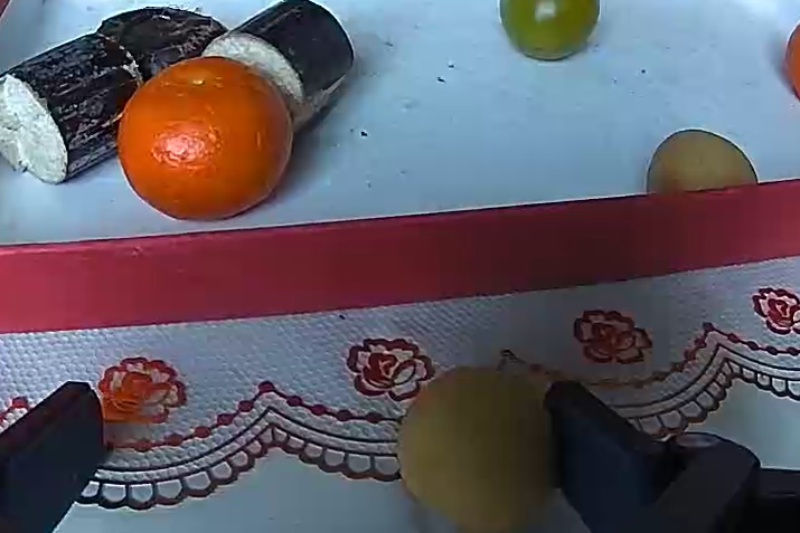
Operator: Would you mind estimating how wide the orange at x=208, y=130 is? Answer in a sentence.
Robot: Edge to edge, the orange at x=208, y=130 spans 0.042m.
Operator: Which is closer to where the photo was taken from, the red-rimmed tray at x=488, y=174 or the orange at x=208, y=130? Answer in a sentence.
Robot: In this photo, of the red-rimmed tray at x=488, y=174 and the orange at x=208, y=130, the one closer to the camera is the orange.
